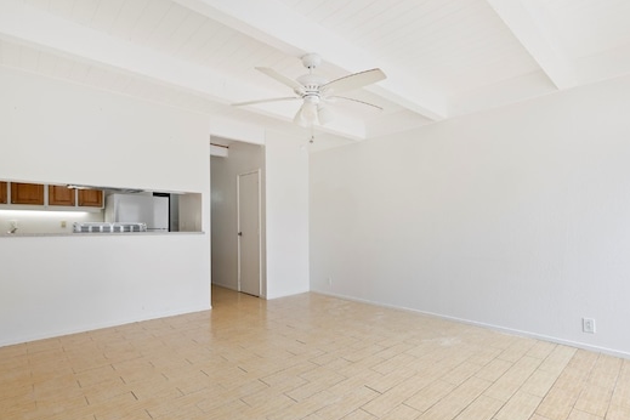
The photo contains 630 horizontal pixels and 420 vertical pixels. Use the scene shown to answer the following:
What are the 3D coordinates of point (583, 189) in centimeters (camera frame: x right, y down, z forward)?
(258, -18, 340)

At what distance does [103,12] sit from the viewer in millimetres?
2630

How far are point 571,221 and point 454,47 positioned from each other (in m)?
2.04

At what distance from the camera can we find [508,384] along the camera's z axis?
2.62 meters

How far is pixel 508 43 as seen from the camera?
3.19 meters

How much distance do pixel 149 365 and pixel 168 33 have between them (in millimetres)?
2821

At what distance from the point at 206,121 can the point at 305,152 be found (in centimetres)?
196

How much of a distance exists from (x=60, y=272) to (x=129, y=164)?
4.67ft

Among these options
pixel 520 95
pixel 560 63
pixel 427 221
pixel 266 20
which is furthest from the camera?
pixel 427 221

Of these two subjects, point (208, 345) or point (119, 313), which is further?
point (119, 313)

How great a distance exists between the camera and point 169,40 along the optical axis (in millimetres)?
3026

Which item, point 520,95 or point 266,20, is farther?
point 520,95

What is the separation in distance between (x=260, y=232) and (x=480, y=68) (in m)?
3.80

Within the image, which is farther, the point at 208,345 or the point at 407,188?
the point at 407,188

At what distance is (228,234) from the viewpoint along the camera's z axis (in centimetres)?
653

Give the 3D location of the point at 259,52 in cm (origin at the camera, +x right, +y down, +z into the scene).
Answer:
(-52, -143, 322)

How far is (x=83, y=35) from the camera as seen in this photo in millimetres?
2816

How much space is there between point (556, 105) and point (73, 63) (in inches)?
188

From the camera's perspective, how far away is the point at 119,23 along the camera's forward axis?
2766 millimetres

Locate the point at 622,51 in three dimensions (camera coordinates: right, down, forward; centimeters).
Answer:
(274, -141, 323)

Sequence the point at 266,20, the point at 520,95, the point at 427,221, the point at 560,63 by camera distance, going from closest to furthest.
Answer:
the point at 266,20
the point at 560,63
the point at 520,95
the point at 427,221

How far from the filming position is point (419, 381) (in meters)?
2.63

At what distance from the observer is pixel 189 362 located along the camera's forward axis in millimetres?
2943
